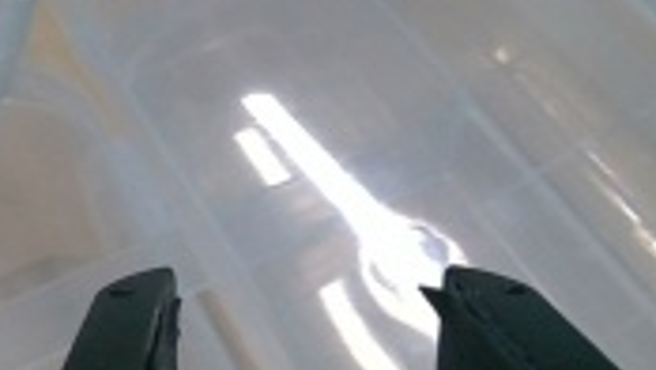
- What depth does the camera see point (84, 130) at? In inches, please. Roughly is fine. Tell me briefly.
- The camera is 15 in from point (84, 130).
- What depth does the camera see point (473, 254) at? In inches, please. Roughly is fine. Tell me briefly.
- The camera is 14 in from point (473, 254).
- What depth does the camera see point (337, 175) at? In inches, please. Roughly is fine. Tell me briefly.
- The camera is 15 in from point (337, 175).
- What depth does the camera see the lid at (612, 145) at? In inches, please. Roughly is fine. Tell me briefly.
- The camera is 16 in from the lid at (612, 145).
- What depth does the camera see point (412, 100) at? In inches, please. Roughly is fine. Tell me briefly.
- The camera is 16 in from point (412, 100).
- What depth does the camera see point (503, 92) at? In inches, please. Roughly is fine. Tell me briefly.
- The camera is 16 in from point (503, 92).
